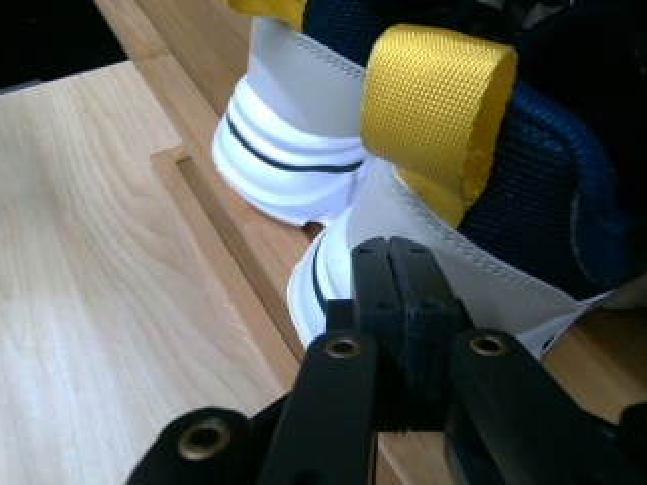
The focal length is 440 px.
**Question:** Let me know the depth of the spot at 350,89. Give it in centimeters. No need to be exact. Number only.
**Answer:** 14

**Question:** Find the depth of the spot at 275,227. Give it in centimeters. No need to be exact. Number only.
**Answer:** 18

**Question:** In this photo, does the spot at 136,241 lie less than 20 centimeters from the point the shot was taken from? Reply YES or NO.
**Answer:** NO

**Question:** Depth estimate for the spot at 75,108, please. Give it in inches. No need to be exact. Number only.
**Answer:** 19

